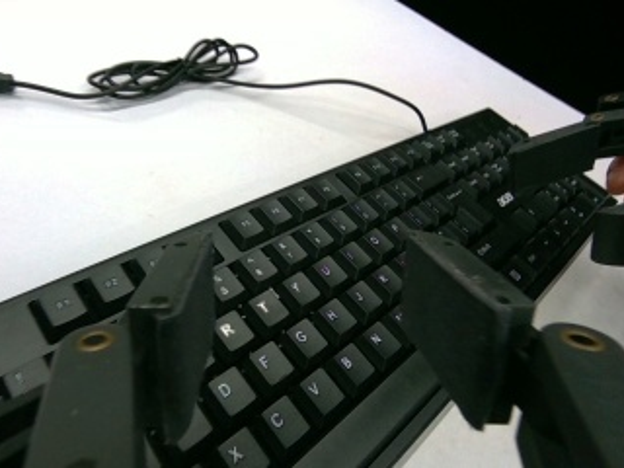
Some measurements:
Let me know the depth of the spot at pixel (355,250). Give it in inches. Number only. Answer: 8.4
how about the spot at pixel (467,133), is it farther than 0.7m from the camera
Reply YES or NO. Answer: NO
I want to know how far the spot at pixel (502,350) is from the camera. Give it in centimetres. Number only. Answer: 7.4
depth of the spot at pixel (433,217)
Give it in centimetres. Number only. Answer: 25.3
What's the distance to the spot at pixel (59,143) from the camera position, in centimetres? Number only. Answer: 22.7
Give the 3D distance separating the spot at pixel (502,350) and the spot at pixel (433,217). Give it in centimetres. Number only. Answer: 18.5
